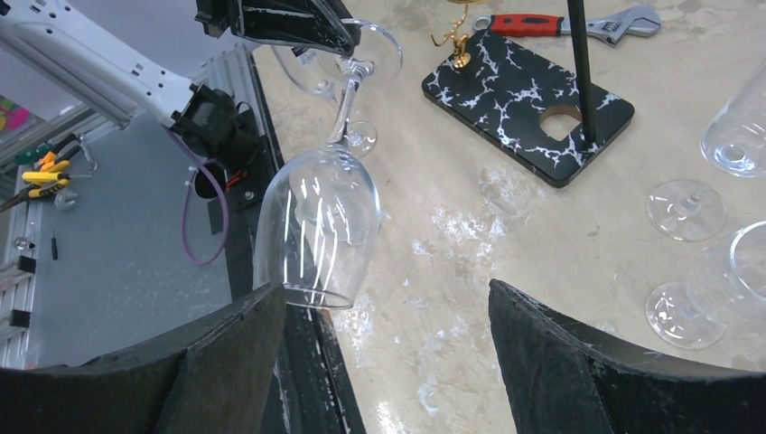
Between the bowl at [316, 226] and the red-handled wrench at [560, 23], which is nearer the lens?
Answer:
bowl
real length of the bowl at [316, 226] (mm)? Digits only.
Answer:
107
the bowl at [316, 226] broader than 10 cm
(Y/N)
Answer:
N.
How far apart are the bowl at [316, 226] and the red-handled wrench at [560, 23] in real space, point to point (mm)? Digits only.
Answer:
528
